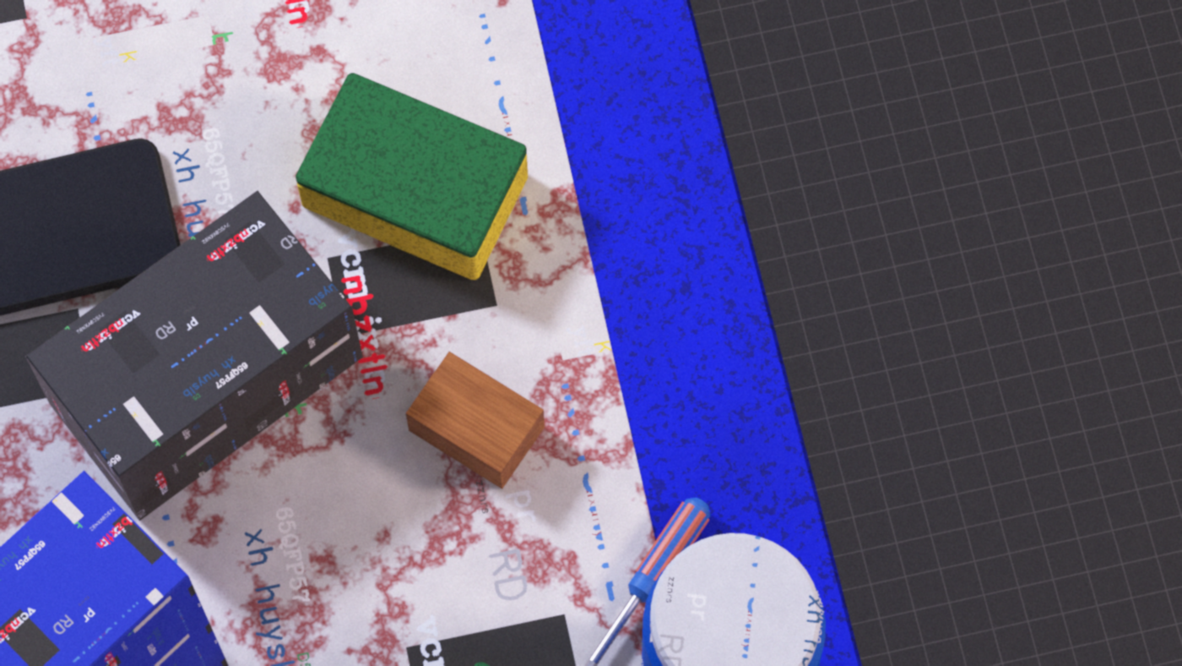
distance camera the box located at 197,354 The depth is 5.0 ft.
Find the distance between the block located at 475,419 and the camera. I'd estimate 5.1 ft.
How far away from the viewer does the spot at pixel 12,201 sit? Roughly 5.3 ft.
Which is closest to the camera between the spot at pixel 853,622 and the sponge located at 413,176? The sponge located at 413,176 is the nearer one.
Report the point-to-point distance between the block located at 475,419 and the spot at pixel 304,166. It's about 0.5 ft.
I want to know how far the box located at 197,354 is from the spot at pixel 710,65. Roughly 3.7 ft.
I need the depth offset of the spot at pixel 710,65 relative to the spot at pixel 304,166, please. About 3.3 ft further away.
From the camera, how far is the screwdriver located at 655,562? Around 5.1 ft.
